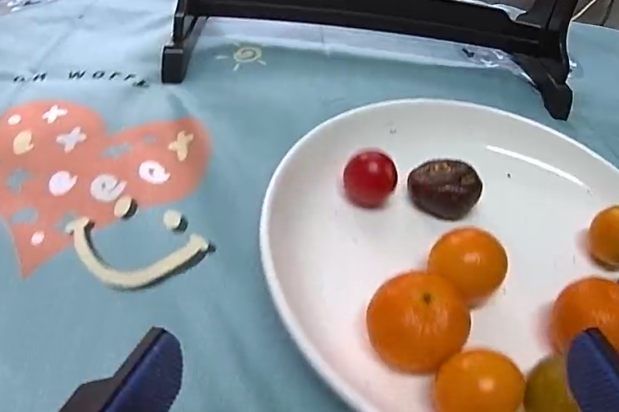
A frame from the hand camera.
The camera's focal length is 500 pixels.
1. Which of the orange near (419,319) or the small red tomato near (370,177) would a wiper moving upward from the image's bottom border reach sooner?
the orange
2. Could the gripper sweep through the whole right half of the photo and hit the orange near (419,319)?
yes
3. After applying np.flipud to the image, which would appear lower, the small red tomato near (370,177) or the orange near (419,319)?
the small red tomato
